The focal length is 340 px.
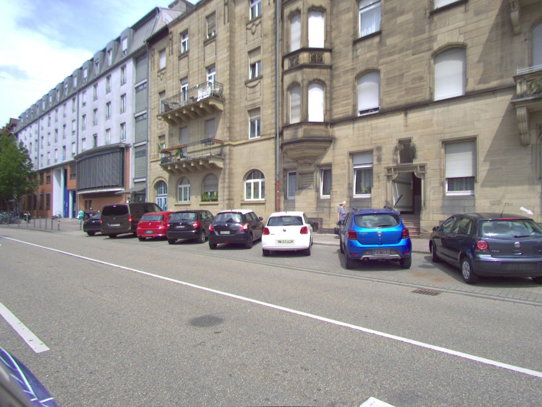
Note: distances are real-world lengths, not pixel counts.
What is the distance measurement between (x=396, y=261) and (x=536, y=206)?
6017 millimetres

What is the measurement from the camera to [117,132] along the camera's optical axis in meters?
34.8

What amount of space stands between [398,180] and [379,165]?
48.0 inches

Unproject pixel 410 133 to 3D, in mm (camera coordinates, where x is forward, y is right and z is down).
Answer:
(13874, 5827, -2865)

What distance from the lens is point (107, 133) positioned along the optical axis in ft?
121

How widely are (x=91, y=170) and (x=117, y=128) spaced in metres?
5.34

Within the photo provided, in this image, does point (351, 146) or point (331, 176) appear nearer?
point (351, 146)

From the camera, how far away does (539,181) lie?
1085 cm

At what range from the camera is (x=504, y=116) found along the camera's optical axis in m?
11.6

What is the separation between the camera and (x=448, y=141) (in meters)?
13.0

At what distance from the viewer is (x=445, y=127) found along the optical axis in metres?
12.9

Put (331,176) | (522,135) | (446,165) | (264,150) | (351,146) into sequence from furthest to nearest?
(264,150)
(331,176)
(351,146)
(446,165)
(522,135)

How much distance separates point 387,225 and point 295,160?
10343 mm

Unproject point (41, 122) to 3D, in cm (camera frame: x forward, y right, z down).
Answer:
(5471, -3580, -1223)

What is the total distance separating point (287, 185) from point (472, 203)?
9.43 meters

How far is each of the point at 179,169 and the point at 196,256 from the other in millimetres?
13062

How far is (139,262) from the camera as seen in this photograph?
10.7 metres

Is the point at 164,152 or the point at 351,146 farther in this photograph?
the point at 164,152

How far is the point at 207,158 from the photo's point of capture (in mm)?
21556

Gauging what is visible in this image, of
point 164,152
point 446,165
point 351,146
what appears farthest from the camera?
point 164,152

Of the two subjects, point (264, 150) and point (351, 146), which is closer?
point (351, 146)

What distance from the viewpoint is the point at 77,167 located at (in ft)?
136

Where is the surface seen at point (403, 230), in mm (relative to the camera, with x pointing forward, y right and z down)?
(8425, 3373, 662)
